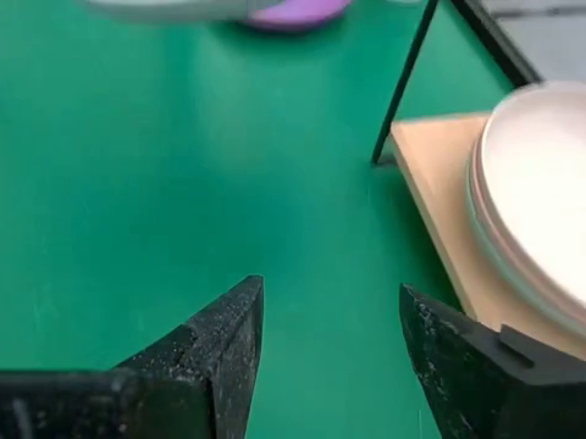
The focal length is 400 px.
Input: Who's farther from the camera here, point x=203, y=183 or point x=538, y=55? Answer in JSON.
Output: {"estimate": "point x=538, y=55"}
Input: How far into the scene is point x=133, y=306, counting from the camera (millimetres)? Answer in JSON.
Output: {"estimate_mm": 284}
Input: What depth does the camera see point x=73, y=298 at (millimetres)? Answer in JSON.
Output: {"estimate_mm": 283}
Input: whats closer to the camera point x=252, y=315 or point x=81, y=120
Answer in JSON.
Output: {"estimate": "point x=252, y=315"}
